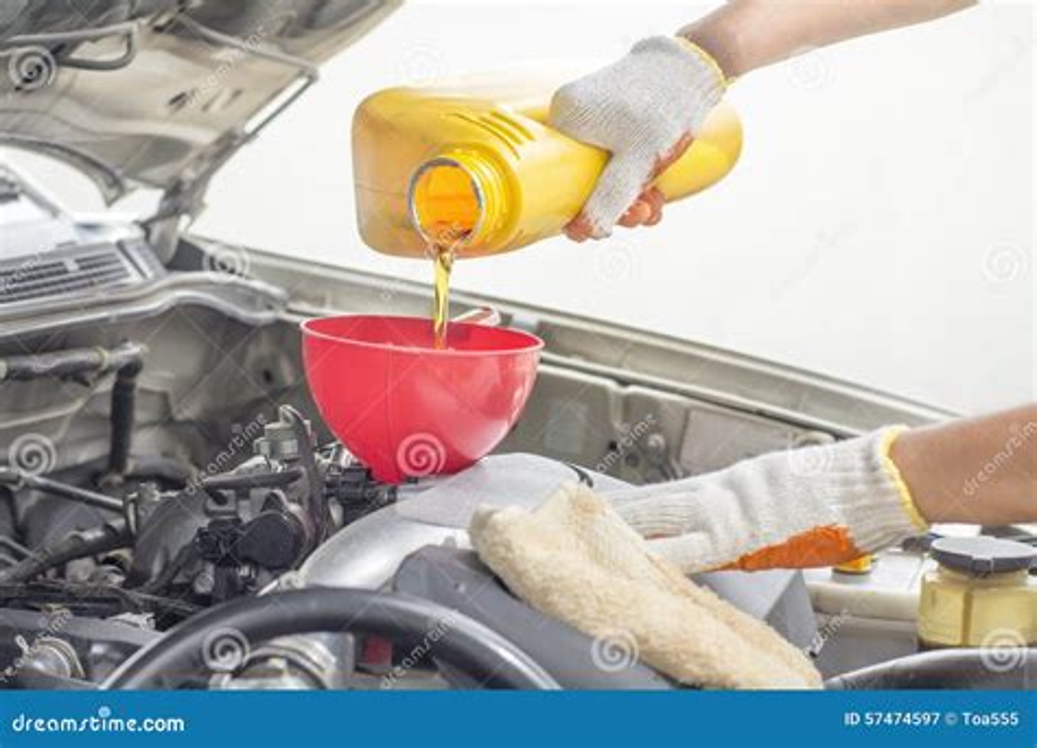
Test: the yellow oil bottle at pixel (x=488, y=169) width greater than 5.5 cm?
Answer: yes
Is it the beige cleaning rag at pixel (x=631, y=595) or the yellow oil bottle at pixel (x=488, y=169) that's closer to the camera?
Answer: beige cleaning rag
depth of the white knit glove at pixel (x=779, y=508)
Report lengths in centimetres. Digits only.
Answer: 144.6
